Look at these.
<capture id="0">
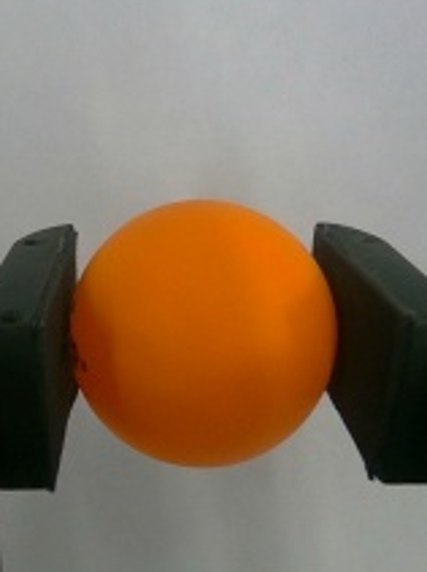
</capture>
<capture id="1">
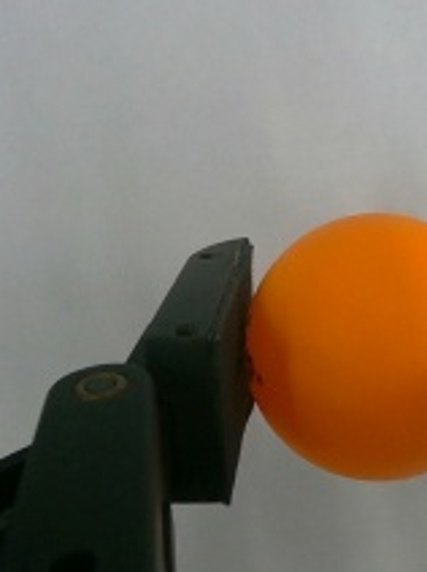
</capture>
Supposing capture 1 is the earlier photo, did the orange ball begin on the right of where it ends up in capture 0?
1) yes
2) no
1
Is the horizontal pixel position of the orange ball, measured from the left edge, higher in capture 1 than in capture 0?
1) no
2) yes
2
